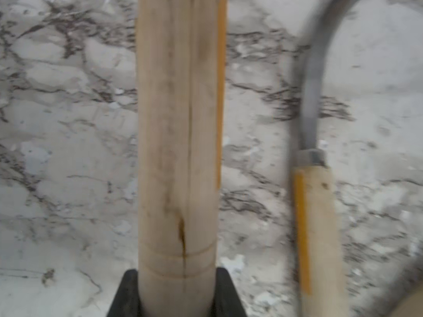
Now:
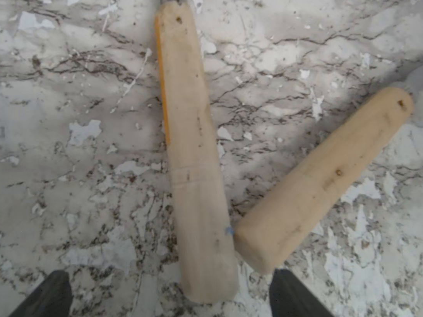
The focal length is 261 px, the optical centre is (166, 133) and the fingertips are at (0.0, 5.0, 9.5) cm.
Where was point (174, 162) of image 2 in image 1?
[314, 312]
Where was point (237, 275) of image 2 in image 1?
out of view
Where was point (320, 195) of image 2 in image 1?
out of view
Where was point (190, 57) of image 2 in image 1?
[333, 221]
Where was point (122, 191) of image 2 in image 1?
out of view
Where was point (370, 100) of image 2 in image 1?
out of view
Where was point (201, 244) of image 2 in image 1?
out of view
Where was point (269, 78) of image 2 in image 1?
[377, 218]
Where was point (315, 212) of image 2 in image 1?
out of view
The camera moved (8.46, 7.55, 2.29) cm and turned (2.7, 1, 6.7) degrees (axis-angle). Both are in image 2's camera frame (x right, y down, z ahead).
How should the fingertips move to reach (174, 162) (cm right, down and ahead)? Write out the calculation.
Match in image 1: (314, 312)
Lens distortion: small
With the camera's turn undone = (314, 312) rotated by (-2.7, -1, -6.7) degrees = (334, 310)
Parallax in x = 334 − 174 = 160 px
Pixels from centre = 334 − 166 = 168 px
Depth = (focal length × move right − pixels from centre × move ahead) ÷ parallax = (261 × 8.46 − 168 × 2.29) ÷ 160 = (2208.06 − 384.72) ÷ 160 = 1823.34 ÷ 160 = 11.4 cm
Right of the camera = (x − centre x) × depth ÷ focal length = (174 − 166) × 11.4 ÷ 261 = 0.3 cm
Down from the camera = (y − centre y) × depth ÷ focal length = (162 − 133) × 11.4 ÷ 261 = 1.3 cm
From the fingertips = (right, down, depth) − fingertips = (0.3, 1.3, 11.4) − (0.0, 5.0, 9.5) = (0.3, -3.7, 1.9) cm
Would closing now pinch that exact spot? no
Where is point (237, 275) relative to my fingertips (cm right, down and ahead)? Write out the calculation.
Match in image 1: out of view, so can't triangulate
Depth ≈ 10.8 cm
Right of the camera ≈ 2.9 cm
Down from the camera ≈ 5.5 cm
From the fingertips = (right, down, depth) − fingertips = (2.9, 5.5, 10.8) − (0.0, 5.0, 9.5) = (2.9, 0.5, 1.3) cm
Would closing now pinch that exact spot? maybe
